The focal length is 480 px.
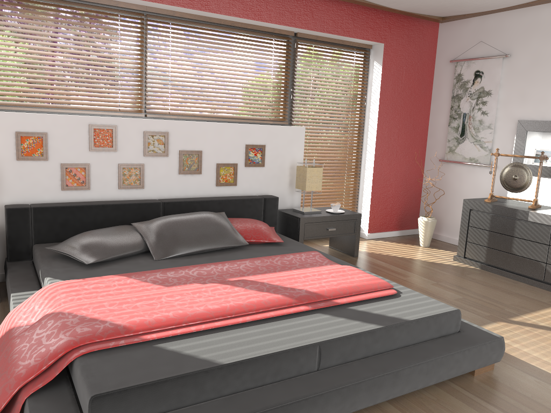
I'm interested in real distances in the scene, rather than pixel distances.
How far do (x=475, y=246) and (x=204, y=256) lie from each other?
2.63 metres

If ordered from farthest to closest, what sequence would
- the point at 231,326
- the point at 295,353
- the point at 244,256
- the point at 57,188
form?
the point at 57,188 > the point at 244,256 > the point at 231,326 > the point at 295,353

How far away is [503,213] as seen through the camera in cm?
418

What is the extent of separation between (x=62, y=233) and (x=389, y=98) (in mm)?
3541

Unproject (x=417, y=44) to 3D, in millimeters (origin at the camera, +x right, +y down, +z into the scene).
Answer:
(1560, -1779, 5232)

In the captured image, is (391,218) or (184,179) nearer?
(184,179)

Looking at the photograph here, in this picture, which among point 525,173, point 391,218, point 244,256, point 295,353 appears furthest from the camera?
point 391,218

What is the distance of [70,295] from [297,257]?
142 centimetres

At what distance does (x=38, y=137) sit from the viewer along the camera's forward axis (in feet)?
11.1

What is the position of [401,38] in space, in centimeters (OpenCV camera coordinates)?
(135, -179, 510)

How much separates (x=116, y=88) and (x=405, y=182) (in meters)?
3.30

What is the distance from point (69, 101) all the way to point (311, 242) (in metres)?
2.67

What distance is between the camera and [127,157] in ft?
12.3

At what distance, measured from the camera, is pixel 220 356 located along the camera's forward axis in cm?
186

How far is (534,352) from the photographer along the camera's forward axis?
2733mm

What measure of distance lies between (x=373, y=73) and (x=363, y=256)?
2.00 metres

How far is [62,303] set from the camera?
7.35 feet

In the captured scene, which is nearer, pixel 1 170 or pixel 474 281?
pixel 1 170

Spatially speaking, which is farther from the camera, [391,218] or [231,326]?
[391,218]

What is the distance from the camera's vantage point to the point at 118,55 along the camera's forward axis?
3.85 m

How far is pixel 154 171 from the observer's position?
12.7 ft

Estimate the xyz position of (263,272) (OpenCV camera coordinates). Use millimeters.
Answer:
(-69, 394, 2851)

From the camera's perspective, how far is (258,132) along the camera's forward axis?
429 centimetres
